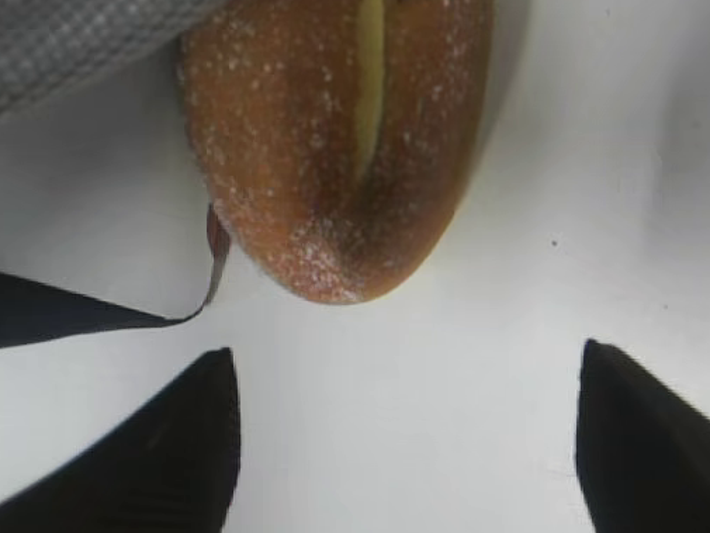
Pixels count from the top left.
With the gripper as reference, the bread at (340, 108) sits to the left.
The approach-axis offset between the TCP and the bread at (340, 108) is 3.1 cm.
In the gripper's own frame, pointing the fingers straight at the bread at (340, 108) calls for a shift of 1.2 cm to the left and 4.4 cm up.
